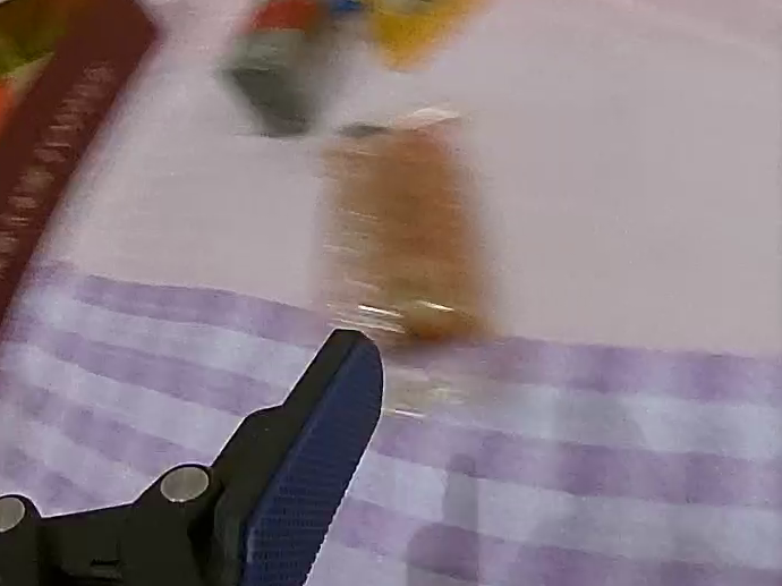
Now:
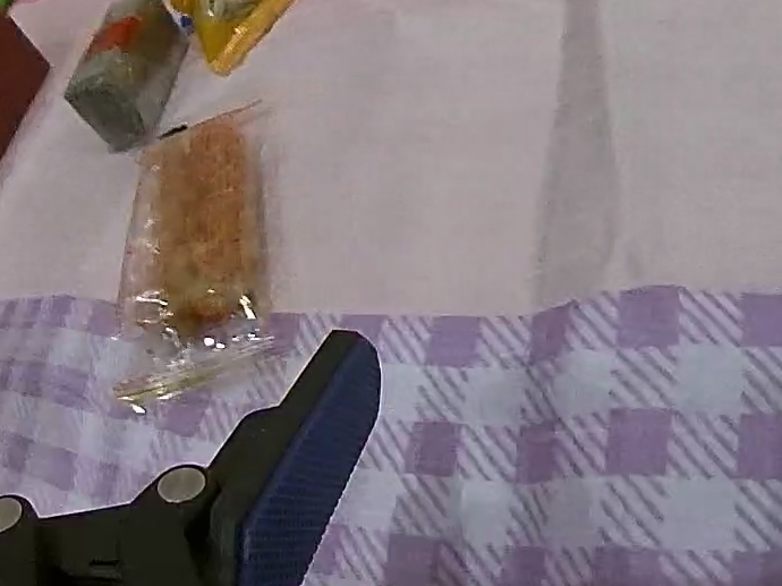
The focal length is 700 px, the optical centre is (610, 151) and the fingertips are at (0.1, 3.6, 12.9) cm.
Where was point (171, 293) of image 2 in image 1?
[393, 306]
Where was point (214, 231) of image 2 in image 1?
[432, 244]
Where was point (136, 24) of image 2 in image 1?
[312, 7]
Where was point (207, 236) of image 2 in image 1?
[424, 249]
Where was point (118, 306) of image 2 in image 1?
[310, 312]
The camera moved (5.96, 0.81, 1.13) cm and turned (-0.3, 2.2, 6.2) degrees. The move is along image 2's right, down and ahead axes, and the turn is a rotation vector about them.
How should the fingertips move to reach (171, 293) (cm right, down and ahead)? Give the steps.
Match in image 1: (393, 306)
Lens distortion: too large to triangulate
Depth ≈ 16.1 cm
Right of the camera ≈ -12.0 cm
Down from the camera ≈ 3.9 cm
From the fingertips = (right, down, depth) − fingertips = (-12.0, 3.9, 16.1) − (0.1, 3.6, 12.9) = (-12.1, 0.3, 3.2) cm
Between the fingers? no
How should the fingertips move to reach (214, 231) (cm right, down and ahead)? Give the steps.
Match in image 1: (432, 244)
Lens distortion: too large to triangulate
Depth ≈ 17.1 cm
Right of the camera ≈ -11.0 cm
Down from the camera ≈ 2.2 cm
From the fingertips = (right, down, depth) − fingertips = (-11.0, 2.2, 17.1) − (0.1, 3.6, 12.9) = (-11.1, -1.4, 4.2) cm
Between the fingers? no
